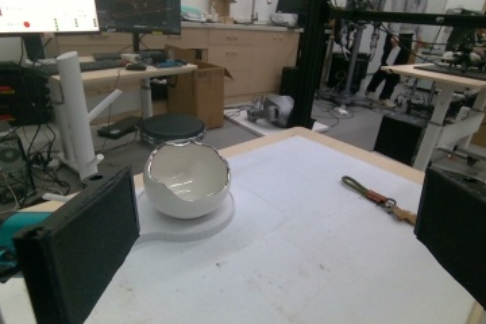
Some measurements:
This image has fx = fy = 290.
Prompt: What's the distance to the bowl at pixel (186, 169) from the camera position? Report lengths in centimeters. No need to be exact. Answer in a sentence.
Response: The camera sees the bowl at pixel (186, 169) at a depth of 50 centimeters.

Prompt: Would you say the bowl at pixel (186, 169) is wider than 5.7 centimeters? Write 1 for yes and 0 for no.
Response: 1

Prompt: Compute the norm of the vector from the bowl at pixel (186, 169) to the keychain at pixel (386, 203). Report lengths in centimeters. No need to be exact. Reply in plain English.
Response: Straight-line distance, the bowl at pixel (186, 169) to the keychain at pixel (386, 203): 37 centimeters.

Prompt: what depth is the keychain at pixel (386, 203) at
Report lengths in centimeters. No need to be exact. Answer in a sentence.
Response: Looking through the camera, the keychain at pixel (386, 203) is about 55 centimeters away.

